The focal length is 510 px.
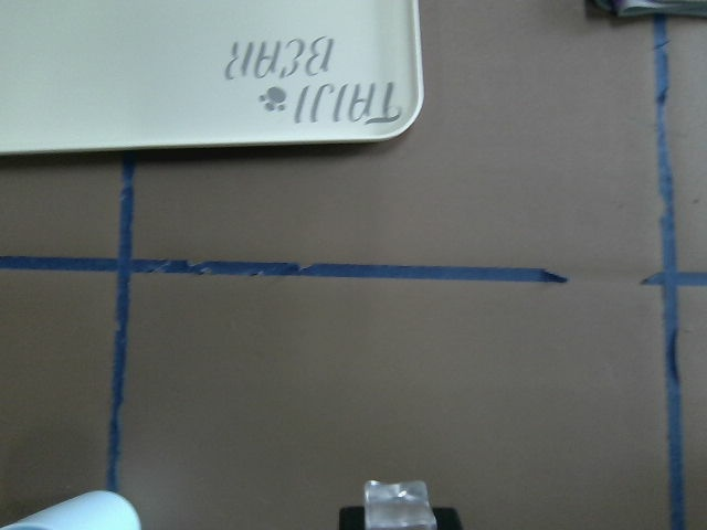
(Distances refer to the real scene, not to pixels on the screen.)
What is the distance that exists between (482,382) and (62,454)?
30.6 centimetres

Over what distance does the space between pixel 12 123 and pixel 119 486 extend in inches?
11.09

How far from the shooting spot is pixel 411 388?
36.5 centimetres

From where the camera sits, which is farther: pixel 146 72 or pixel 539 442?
pixel 146 72

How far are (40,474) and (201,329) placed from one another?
15.5cm

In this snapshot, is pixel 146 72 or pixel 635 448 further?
pixel 146 72

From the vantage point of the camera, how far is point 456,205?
0.375 meters

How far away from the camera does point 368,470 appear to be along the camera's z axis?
1.184ft

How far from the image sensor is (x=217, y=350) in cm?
37.0

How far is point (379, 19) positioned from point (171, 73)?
0.162m

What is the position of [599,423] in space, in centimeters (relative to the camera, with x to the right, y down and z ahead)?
(17.3, 11.3, 36.0)

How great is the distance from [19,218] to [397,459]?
13.01 inches

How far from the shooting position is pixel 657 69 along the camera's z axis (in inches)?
14.99

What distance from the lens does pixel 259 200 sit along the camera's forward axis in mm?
378

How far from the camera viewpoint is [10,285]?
1.237 ft

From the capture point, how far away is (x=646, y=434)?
1.177 feet

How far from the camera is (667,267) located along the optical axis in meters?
0.368

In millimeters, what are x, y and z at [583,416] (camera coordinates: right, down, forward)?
(162, 109, 361)

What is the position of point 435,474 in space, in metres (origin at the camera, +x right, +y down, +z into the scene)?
(0.057, 0.149, 0.360)

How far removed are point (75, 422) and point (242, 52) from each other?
0.981 feet
